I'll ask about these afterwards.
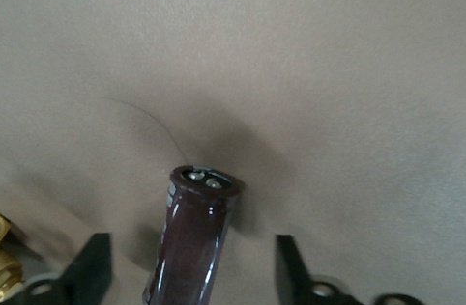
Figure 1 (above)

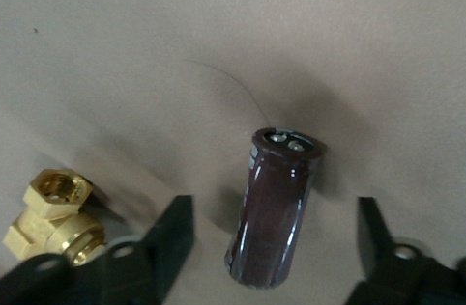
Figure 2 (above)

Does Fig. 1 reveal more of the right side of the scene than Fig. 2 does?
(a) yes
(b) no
a

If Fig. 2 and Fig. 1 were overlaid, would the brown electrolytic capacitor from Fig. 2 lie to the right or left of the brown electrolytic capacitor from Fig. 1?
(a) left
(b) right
b

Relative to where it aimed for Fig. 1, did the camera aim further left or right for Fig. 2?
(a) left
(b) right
a

